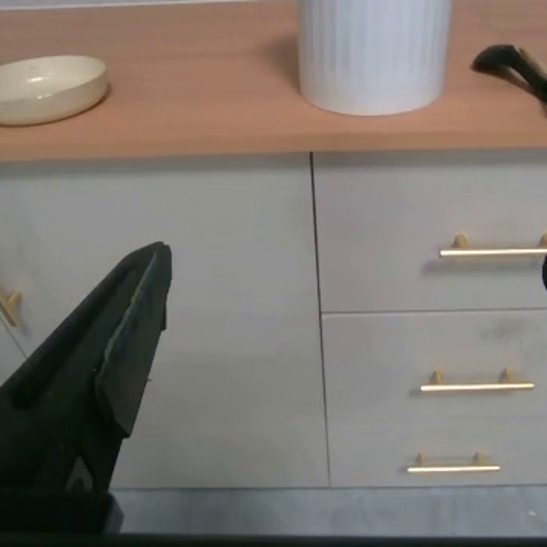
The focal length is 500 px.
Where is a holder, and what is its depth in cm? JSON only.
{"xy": [374, 55], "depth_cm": 42.5}
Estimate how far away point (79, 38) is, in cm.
64.2
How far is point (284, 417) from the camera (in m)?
0.77
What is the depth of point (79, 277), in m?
0.56
